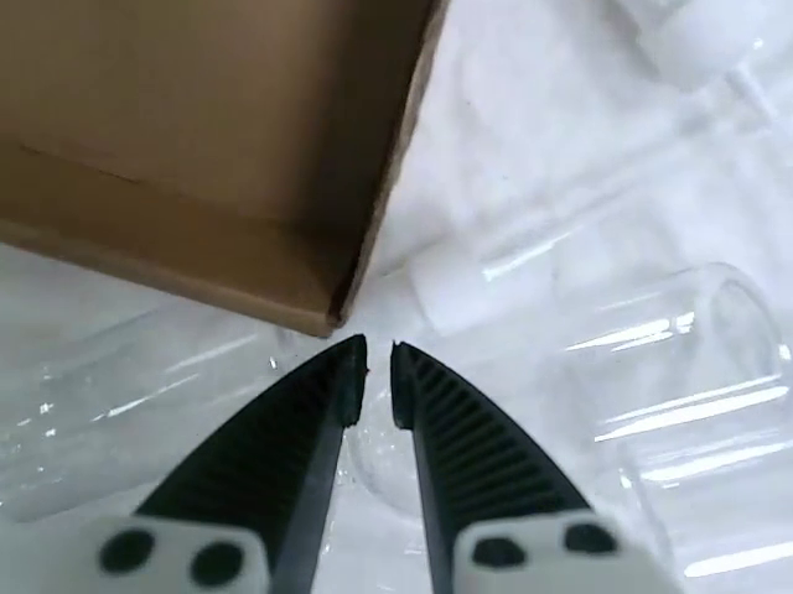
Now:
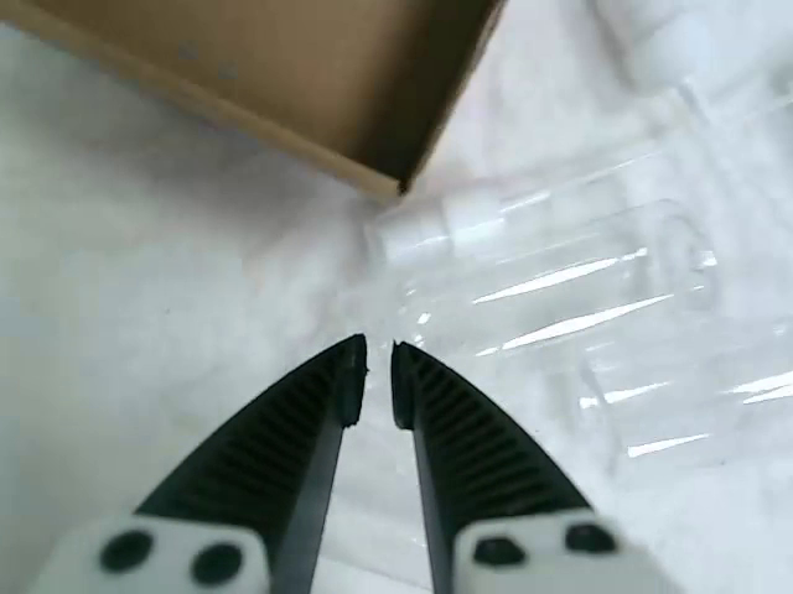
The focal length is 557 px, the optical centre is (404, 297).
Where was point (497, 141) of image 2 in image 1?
[474, 168]
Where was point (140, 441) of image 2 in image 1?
hidden
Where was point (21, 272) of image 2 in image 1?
out of view
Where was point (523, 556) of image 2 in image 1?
on the gripper
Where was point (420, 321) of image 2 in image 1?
hidden
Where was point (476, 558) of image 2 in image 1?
on the gripper
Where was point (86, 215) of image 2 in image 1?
out of view
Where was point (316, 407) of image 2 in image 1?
on the gripper
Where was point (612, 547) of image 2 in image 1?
on the gripper
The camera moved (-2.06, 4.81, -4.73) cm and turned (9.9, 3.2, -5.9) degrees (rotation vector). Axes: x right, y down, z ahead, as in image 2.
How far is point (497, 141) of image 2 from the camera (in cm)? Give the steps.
Match in image 1: (474, 168)
Lens distortion: small
Corrected for the turn = (474, 168) rotated by (-9.9, -3.2, 5.9) degrees = (449, 273)
Shift in y = 273 - 141 = 132 px
Pixels from centre = 273 - 297 = -24 px
Depth = (focal length * move down - pixels from centre * move ahead) / shift = (557 * 4.81 - (-24) * (-4.73)) / 132 = (2679.17 - 113.52) / 132 = 2565.65 / 132 = 19.4 cm
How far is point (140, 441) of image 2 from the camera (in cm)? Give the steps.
Match in image 1: hidden, so can't triangulate
Depth ~ 20.2 cm
